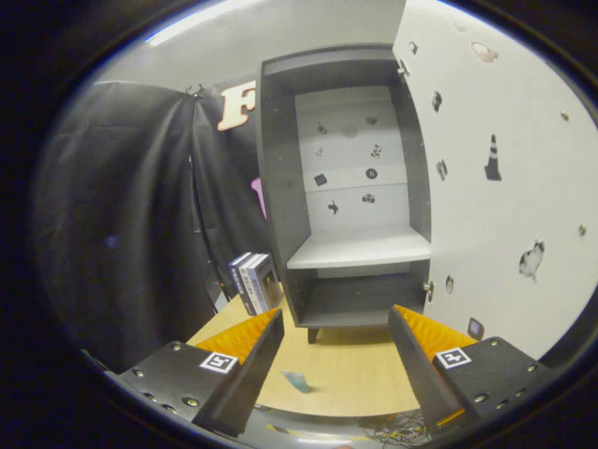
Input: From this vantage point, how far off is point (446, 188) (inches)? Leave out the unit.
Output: 11.0
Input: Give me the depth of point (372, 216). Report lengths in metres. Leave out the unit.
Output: 0.648
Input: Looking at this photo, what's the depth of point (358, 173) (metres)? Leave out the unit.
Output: 0.632
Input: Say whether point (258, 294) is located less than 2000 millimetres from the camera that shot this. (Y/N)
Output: Y
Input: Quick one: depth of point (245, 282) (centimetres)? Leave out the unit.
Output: 71.3
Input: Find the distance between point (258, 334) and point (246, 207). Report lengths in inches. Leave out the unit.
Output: 34.4
